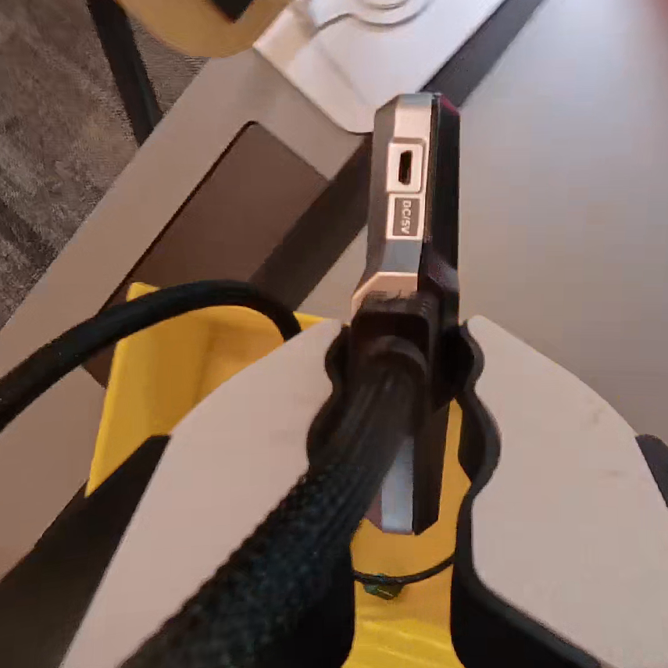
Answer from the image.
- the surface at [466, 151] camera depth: 495 mm
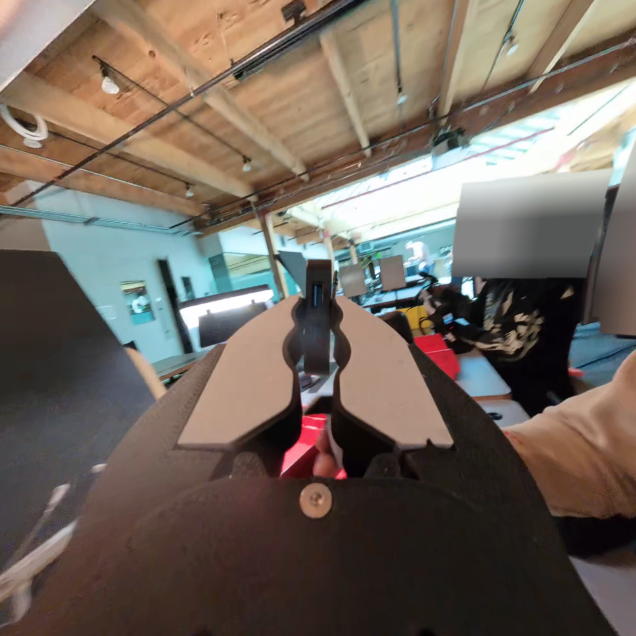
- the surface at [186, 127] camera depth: 3404 mm
